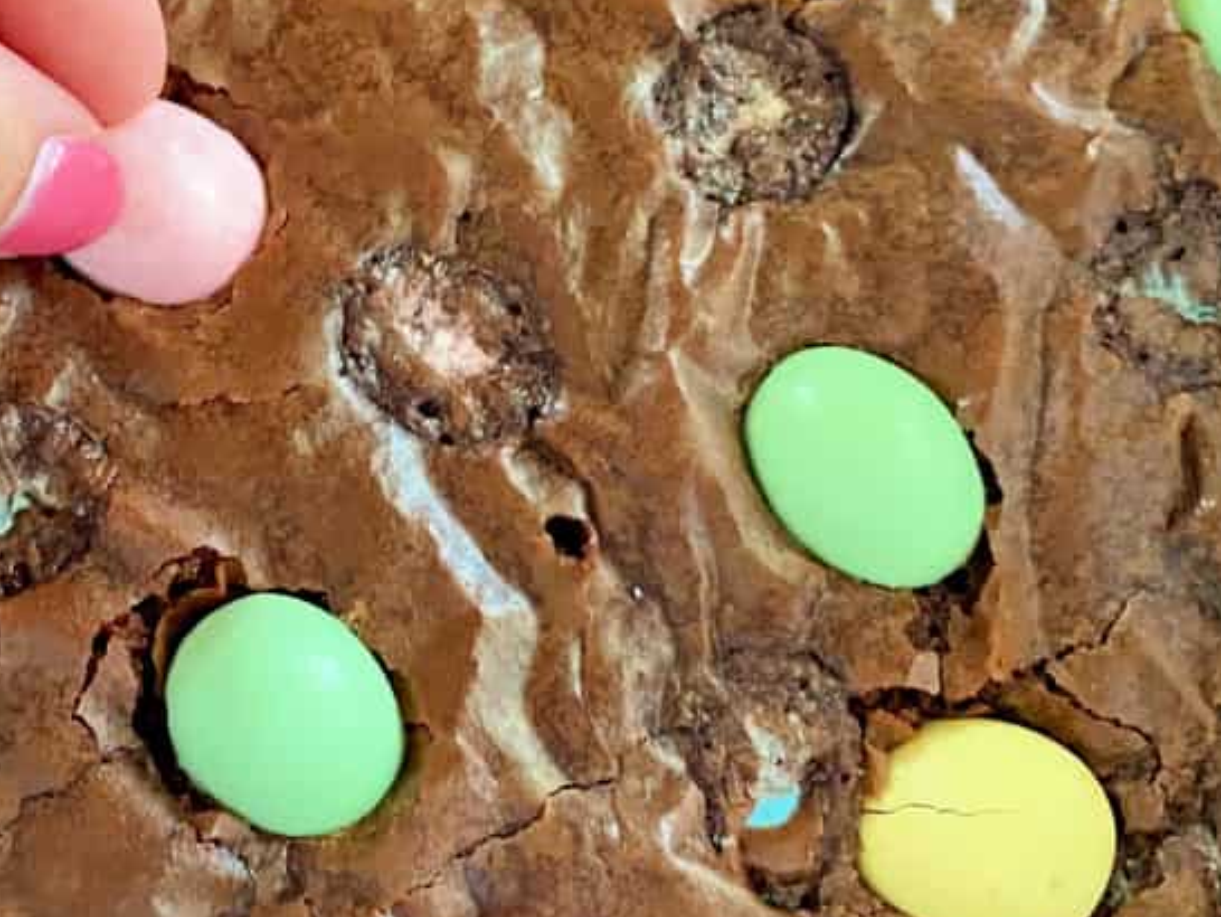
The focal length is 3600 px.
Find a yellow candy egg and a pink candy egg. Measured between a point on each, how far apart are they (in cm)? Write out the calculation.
Yellow candy egg: pixel (989, 833), depth ≈ 30.3 cm
Pink candy egg: pixel (175, 209), depth ≈ 31.1 cm
Gap in the image plane ≈ 8.6 cm
Depth gap = 31.1 - 30.3 = 0.8 cm
Total distance = √(gap in the image plane² + depth gap²) = √(8.6² + 0.8²) = 8.6 cm
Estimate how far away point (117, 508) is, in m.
0.315
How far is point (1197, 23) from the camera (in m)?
0.325
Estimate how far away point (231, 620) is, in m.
0.306
